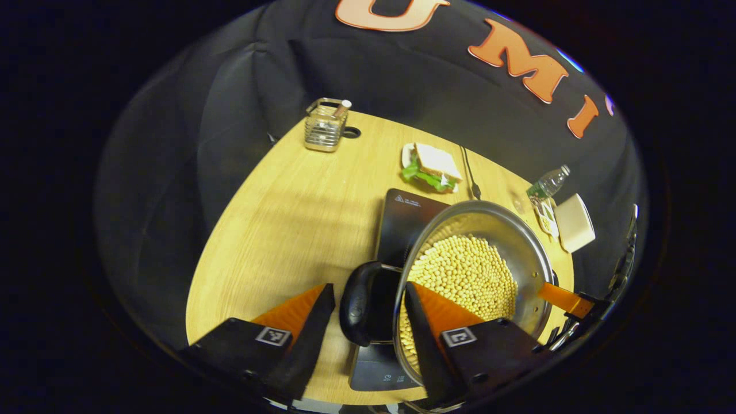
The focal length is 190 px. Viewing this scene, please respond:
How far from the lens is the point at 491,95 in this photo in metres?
0.339

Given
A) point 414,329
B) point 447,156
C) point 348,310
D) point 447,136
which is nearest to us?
point 414,329

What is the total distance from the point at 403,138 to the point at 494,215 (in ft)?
1.151

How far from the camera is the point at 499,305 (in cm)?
19.0

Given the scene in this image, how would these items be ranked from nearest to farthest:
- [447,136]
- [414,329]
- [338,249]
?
1. [414,329]
2. [338,249]
3. [447,136]

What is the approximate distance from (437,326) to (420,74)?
1.877 ft

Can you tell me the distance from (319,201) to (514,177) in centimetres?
71.1

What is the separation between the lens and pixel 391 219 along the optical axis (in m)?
0.251

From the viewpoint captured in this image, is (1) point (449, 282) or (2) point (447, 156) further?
(2) point (447, 156)

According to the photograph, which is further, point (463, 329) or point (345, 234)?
point (345, 234)

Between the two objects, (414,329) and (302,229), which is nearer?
(414,329)

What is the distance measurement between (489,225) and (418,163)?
0.659 feet

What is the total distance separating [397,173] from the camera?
37.3cm

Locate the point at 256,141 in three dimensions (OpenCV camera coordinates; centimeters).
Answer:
(-46.4, -32.3, 61.2)

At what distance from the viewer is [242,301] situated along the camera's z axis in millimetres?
175

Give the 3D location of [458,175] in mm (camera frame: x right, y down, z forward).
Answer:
(194, -86, 357)

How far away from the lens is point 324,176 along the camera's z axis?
1.063ft

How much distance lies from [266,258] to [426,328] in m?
0.221

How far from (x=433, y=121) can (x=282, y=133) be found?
0.581 metres

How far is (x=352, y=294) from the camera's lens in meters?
0.129

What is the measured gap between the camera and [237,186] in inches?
24.36

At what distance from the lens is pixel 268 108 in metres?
0.524

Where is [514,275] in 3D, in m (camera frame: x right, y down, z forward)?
(0.246, 0.125, 0.218)
